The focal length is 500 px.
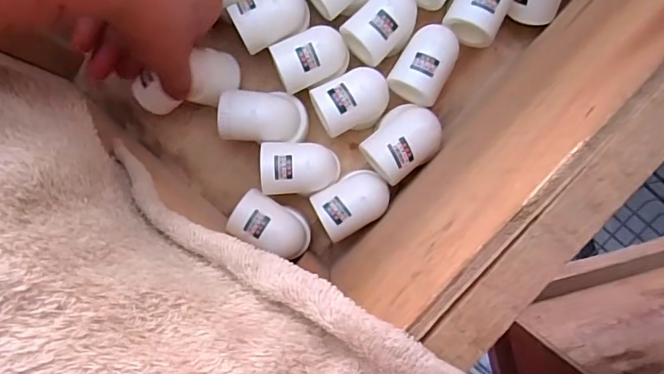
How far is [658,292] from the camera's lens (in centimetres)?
41.0

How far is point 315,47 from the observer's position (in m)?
0.326

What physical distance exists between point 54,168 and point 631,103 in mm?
175

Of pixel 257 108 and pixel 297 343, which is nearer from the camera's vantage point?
pixel 297 343

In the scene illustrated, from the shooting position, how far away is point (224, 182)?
37.9cm

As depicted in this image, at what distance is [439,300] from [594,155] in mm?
53

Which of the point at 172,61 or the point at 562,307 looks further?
the point at 562,307

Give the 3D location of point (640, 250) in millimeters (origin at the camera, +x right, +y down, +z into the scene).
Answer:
(276, 57, 459)

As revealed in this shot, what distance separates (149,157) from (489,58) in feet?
0.893

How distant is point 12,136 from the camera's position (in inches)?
6.46

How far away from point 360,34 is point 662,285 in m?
0.324

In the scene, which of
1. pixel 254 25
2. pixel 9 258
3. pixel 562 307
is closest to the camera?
pixel 9 258

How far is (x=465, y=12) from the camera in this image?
332 mm

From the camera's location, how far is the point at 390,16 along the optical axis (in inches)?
12.94

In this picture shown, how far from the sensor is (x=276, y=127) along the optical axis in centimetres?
33.9

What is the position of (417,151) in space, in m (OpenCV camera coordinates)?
(0.055, -0.023, 0.325)

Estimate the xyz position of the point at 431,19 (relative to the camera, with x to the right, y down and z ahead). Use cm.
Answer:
(6.9, -11.8, 35.3)

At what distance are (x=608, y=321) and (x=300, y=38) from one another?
309mm

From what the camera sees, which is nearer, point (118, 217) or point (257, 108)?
point (118, 217)

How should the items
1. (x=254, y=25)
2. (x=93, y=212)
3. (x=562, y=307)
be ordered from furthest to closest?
(x=562, y=307), (x=254, y=25), (x=93, y=212)

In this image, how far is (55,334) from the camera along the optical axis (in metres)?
0.122

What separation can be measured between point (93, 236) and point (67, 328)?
4.7cm

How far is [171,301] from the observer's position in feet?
0.483
